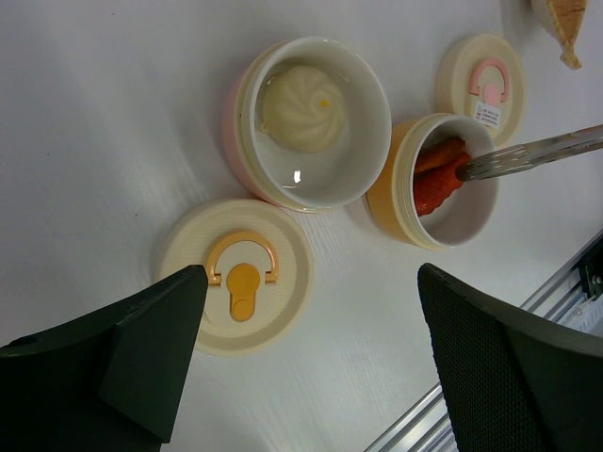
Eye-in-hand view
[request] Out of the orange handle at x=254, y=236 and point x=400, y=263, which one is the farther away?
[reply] point x=400, y=263
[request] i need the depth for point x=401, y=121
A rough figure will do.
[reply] 34 cm
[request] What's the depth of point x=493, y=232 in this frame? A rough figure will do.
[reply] 42 cm
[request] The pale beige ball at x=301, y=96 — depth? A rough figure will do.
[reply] 23 cm
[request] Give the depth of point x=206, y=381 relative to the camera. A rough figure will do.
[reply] 28 cm
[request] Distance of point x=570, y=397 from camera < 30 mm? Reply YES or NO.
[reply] NO
